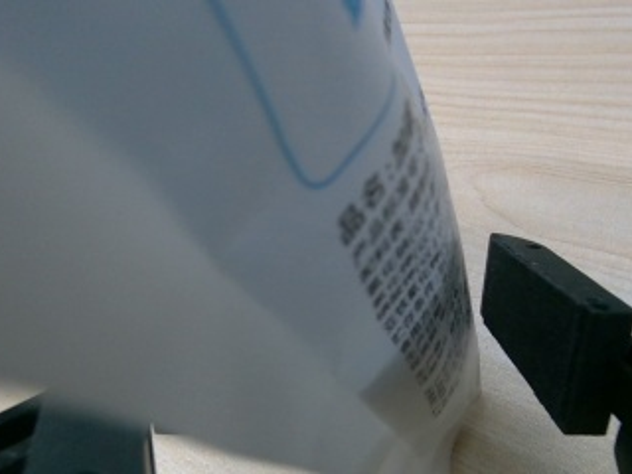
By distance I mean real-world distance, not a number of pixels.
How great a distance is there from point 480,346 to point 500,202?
64 mm

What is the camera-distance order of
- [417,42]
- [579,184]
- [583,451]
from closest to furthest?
[583,451] < [579,184] < [417,42]

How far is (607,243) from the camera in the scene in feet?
0.472

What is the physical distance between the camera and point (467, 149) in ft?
0.631

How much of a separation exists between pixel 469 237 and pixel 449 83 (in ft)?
0.329

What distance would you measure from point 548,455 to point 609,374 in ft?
0.214

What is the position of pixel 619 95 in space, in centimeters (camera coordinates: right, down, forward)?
(13.0, -6.0, 17.9)

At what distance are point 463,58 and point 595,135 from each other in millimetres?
90

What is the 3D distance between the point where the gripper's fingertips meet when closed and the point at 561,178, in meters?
0.104

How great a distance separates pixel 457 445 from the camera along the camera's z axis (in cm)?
12.6

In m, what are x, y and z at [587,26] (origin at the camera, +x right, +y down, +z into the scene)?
(0.137, -0.106, 0.211)

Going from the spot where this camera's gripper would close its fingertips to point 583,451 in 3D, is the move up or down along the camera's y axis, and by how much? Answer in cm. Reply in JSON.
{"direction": "down", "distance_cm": 5.1}

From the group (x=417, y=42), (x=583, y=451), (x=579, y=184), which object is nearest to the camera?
(x=583, y=451)

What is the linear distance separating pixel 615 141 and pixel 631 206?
3.3cm

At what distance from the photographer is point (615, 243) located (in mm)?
143

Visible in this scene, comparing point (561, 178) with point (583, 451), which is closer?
point (583, 451)

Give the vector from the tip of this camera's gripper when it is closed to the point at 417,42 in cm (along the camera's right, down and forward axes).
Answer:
(5.0, -12.4, 14.5)

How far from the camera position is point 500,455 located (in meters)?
0.120

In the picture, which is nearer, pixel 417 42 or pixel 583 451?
pixel 583 451

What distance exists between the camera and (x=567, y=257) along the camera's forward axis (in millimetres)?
146

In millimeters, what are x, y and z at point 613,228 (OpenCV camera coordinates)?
(104, -3, 146)

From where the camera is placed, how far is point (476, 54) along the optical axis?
22.9 centimetres

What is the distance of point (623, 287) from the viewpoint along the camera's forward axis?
0.134 metres

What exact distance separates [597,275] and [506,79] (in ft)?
0.378

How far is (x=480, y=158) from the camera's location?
18.6 centimetres

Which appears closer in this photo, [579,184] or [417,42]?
[579,184]
